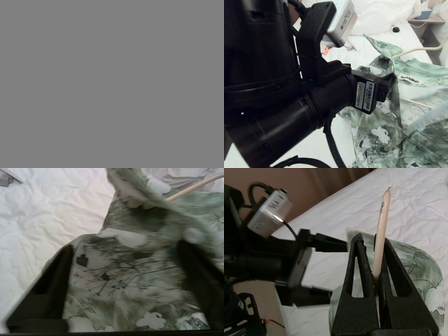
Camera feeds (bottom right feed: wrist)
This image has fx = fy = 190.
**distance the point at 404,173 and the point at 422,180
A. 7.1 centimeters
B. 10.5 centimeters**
B

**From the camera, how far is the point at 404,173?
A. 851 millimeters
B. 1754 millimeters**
A

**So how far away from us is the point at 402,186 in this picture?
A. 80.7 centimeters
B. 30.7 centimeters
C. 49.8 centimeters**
A

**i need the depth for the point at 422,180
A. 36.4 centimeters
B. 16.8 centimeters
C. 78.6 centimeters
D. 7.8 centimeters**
C

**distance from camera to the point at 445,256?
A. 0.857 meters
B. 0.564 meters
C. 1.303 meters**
B

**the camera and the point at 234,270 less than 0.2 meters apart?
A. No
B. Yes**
A

